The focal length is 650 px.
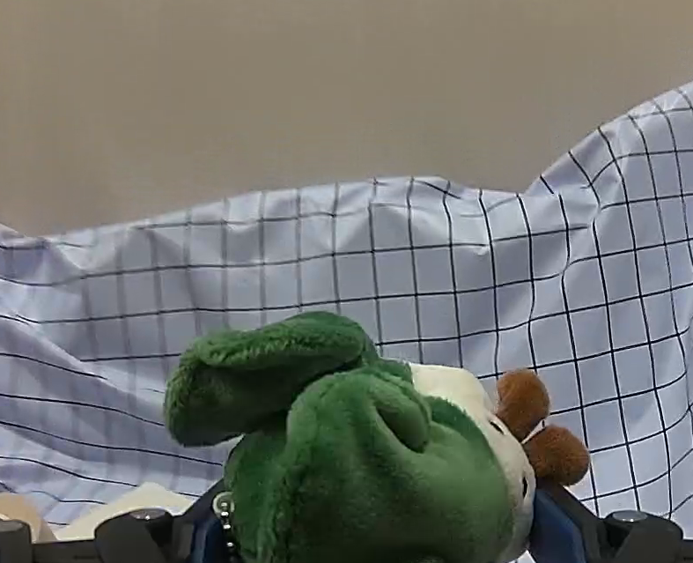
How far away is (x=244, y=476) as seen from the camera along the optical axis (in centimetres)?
10.6

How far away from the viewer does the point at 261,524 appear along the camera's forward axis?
98 millimetres

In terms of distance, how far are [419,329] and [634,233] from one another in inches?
8.17

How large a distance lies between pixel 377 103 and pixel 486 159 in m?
0.12

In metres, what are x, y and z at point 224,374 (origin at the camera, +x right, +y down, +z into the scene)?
(-0.021, 0.016, 0.110)

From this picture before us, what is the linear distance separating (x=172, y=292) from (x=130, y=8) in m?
0.30

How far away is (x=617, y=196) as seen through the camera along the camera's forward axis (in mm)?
532

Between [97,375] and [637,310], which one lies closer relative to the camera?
[637,310]

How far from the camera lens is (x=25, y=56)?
0.63m

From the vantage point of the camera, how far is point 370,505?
0.311 feet

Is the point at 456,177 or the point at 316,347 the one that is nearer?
the point at 316,347

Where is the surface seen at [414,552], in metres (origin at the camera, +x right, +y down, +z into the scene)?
(0.010, 0.042, 0.097)

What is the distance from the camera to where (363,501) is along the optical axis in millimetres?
95

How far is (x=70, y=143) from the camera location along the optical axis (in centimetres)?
64.3

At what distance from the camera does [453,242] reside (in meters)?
0.57

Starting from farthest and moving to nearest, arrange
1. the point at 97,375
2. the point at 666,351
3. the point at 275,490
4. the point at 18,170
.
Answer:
the point at 18,170 > the point at 97,375 > the point at 666,351 > the point at 275,490

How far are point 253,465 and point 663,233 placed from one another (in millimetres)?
527

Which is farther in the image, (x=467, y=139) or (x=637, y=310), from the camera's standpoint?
(x=467, y=139)

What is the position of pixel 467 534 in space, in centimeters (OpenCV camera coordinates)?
(1.9, 4.0, 9.9)

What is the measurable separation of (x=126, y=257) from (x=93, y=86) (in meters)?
0.19

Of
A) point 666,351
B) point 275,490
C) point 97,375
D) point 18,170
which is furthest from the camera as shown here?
point 18,170

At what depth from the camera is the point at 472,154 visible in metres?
0.61

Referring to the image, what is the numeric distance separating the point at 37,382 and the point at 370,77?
1.436ft
